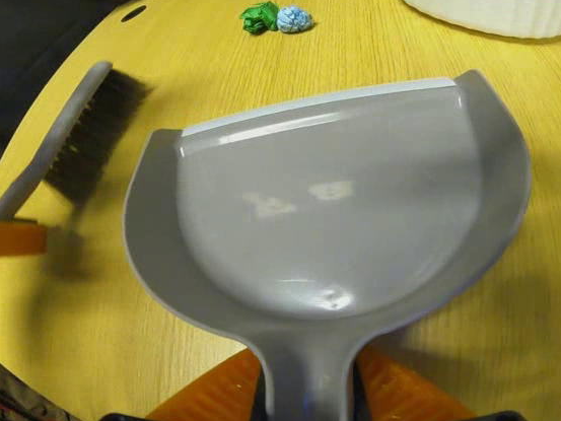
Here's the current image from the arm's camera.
Question: Which is nearest the camera out of the surface at (413,206) and the surface at (463,355)?
Answer: the surface at (463,355)

Question: Depth to the green paper ball at pixel (260,18), please.
Answer: 250mm

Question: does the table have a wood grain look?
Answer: yes, the tabletop has a wood grain look.

Question: Need depth of the surface at (378,13) from the camera.
Answer: 232mm

Question: Check which of the grey dustpan at pixel (327,197) and the surface at (485,305) is farther from the camera.
Answer: the grey dustpan at pixel (327,197)

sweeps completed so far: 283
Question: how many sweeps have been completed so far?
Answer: 283 sweeps

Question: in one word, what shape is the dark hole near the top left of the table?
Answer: oval

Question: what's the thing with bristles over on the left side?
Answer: a brush

